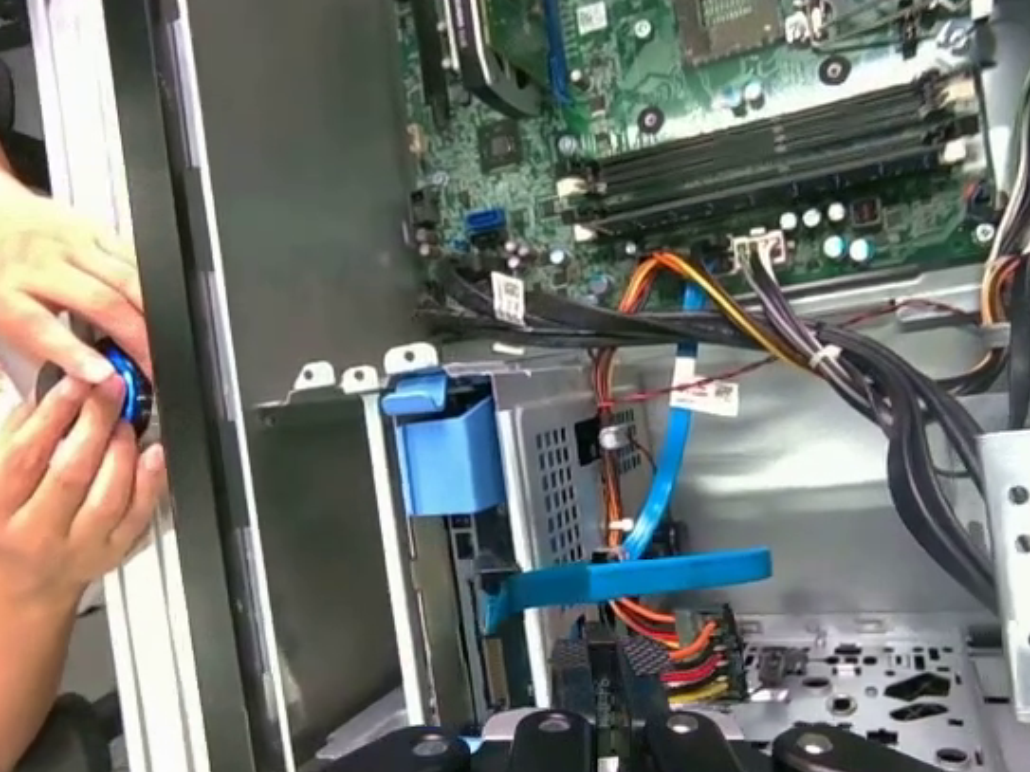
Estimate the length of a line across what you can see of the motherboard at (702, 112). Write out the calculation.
Real size ≈ 24.8 cm
Edge pixels: (410, 112), (979, 112)
Size in pixels = 979 - 410 = 569 px
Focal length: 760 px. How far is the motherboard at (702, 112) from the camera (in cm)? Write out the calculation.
Distance from the camera = focal length × real size / size in pixels = 760 × 24.8 / 569 = 33.1 cm
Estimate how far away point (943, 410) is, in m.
0.222
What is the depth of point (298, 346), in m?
0.260
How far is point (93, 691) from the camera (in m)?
0.631
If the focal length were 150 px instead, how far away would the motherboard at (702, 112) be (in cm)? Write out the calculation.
Distance from the camera = focal length × real size / size in pixels = 150 × 24.8 / 569 = 6.5 cm
